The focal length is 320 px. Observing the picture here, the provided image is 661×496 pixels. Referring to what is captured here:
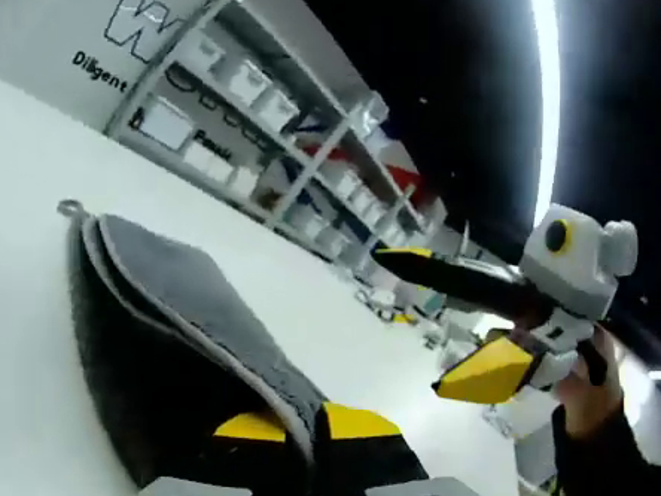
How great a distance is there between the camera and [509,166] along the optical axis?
3376 millimetres

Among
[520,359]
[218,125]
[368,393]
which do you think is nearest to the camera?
[520,359]

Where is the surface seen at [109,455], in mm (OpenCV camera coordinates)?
(-98, 92, 92)

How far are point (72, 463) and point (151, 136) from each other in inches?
91.11

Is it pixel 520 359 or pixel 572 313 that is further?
pixel 572 313

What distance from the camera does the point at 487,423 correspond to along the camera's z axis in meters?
0.681

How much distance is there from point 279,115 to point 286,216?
132.7 centimetres

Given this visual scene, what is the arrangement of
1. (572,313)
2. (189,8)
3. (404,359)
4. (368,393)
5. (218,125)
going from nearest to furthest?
(572,313) → (368,393) → (404,359) → (189,8) → (218,125)

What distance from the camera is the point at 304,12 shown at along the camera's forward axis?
2433 mm

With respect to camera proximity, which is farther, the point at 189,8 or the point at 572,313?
the point at 189,8

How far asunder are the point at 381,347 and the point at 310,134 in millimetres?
2912

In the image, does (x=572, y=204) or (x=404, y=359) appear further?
(x=572, y=204)

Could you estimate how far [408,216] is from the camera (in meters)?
4.628

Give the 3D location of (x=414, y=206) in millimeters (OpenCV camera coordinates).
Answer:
(1394, -695, 5082)

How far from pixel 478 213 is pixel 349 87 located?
10.981ft

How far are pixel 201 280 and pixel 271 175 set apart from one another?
9.857 ft

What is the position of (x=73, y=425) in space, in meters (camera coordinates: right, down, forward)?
(-0.115, 0.079, 0.090)

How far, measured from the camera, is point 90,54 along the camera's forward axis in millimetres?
1442

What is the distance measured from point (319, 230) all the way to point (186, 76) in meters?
2.027

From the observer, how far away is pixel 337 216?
433.5 cm

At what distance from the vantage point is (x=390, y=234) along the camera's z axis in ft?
13.841

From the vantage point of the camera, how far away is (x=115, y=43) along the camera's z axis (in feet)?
5.055

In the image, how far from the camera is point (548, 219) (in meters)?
0.193
